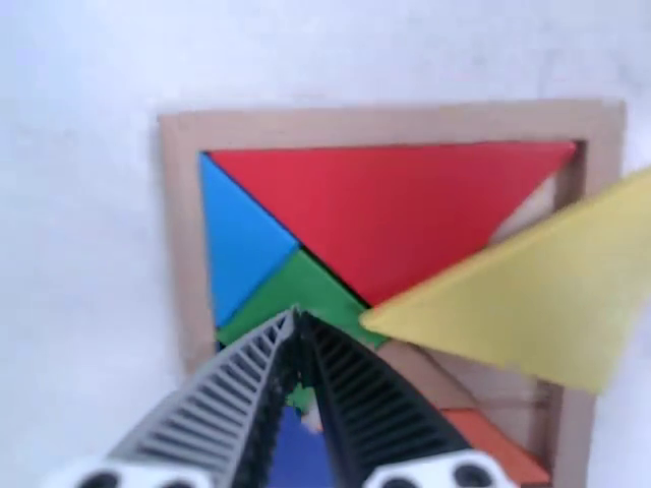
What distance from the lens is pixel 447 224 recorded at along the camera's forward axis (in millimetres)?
122

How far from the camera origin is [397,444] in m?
0.083

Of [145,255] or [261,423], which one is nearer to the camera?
[261,423]

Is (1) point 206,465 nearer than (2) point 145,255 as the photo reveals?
Yes

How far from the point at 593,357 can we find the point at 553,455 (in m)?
0.036

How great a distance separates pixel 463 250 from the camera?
0.406ft

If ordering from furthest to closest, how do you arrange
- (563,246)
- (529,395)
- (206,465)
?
(529,395) → (563,246) → (206,465)

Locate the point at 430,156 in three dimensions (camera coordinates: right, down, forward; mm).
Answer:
(27, -23, 119)

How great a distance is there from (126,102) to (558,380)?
13.9cm

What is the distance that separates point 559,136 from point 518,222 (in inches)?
0.96

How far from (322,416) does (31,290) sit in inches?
3.71

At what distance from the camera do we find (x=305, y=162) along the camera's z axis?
0.119 m

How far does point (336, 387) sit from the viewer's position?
9.8 centimetres

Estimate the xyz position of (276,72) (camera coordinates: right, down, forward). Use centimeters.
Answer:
(-1.3, -4.5, 12.1)

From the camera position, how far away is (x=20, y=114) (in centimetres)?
12.3

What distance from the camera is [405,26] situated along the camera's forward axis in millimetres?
119

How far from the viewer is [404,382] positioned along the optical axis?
0.317 feet

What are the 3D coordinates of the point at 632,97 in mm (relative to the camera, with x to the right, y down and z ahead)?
(82, -40, 123)

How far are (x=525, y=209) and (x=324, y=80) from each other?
6.5 cm

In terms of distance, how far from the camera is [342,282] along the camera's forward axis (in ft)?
0.415

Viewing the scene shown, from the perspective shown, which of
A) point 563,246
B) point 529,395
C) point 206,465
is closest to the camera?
point 206,465

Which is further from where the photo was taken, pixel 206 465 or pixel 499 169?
pixel 499 169

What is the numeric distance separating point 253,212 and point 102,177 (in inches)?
1.74
